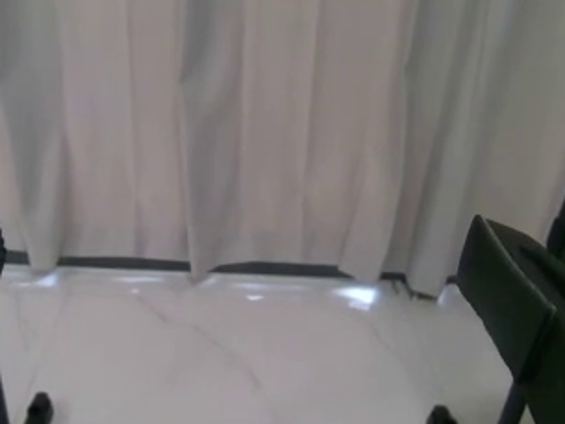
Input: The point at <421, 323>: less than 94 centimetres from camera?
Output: no
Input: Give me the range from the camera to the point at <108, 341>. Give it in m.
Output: 1.245 metres
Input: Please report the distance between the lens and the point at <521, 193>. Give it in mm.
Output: 1494 millimetres
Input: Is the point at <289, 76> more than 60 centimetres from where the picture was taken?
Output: yes
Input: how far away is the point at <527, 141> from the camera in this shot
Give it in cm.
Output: 143.6 centimetres
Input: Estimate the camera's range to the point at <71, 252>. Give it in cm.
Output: 146.6 centimetres
